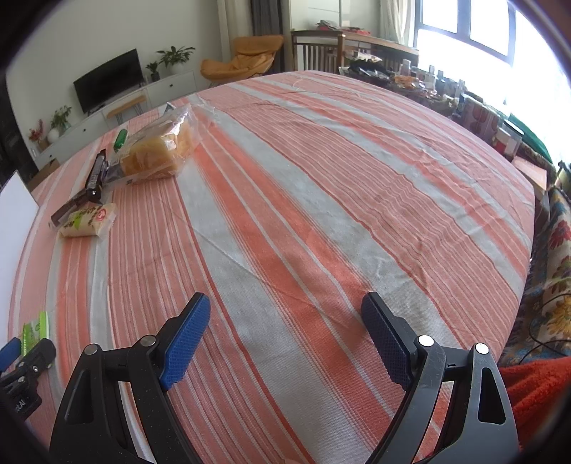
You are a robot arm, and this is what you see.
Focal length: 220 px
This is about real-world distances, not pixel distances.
- distance point column 435, row 216 to point column 446, row 240: 25 mm
- sensor-to-point column 201, row 238 distance: 152 mm
- straight-line distance point column 134, row 158 to point column 425, row 330: 276 mm
- distance between point column 152, row 212 and point column 321, row 362: 180 mm
- farther from lens, point column 152, row 212 or point column 425, row 330: Point column 152, row 212
